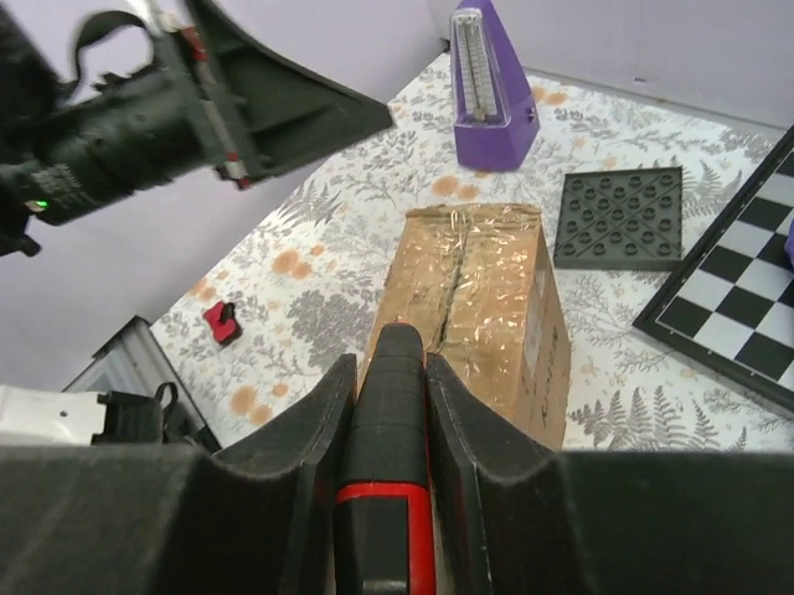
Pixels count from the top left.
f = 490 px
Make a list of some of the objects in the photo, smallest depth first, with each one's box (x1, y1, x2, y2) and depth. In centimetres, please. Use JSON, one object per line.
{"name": "brown cardboard box", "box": [361, 205, 571, 449], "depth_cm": 33.0}
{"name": "black and white checkerboard", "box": [634, 128, 794, 412], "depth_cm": 45.0}
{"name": "dark gray square tray", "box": [553, 167, 682, 270], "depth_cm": 54.2}
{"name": "purple lamp", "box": [450, 0, 540, 171], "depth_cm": 62.9}
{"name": "small red object", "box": [203, 301, 242, 346], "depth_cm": 70.0}

